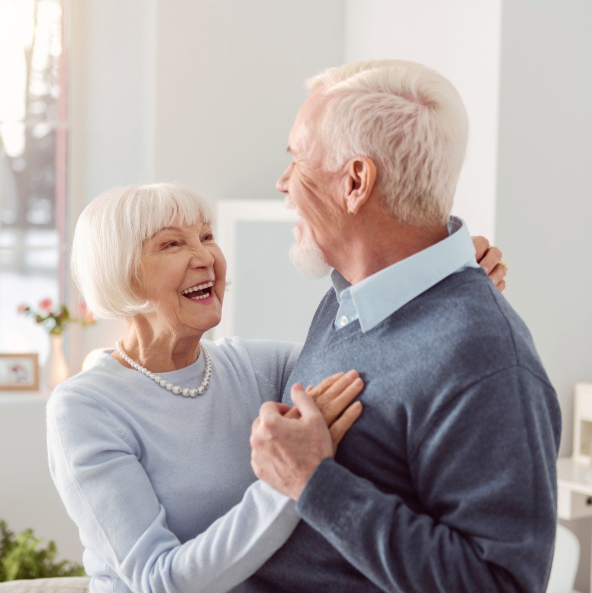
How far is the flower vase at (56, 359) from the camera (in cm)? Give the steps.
Opposite edges: (52, 335), (52, 390)
Actual size ~ 29.0 cm
Apparent size = 390 - 335 = 55 px
Focal length ~ 730 px
Depth = focal length * actual size / apparent size = 730 * 29.0 / 55 = 384.9 cm
